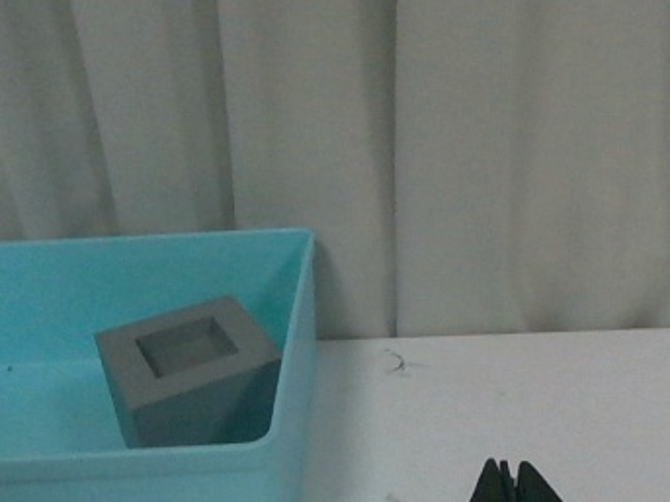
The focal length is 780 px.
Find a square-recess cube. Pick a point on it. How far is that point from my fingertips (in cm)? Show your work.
Where the fingertips would meet: pixel (476, 477), depth ≈ 10.0 cm
Square-recess cube: pixel (190, 372), depth ≈ 44.1 cm
Ahead = object depth − fingertip depth = 44.1 − 10.0 = 34.1 cm
Right of the fingertips ≈ -13.5 cm
Down from the fingertips ≈ 1.7 cm
Distance = √(ahead² + right² + down²) = √(34.1² + (-13.5)² + 1.7²) = 36.7 cm
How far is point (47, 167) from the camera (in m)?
0.531
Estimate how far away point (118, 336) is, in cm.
47.2
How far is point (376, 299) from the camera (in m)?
0.603
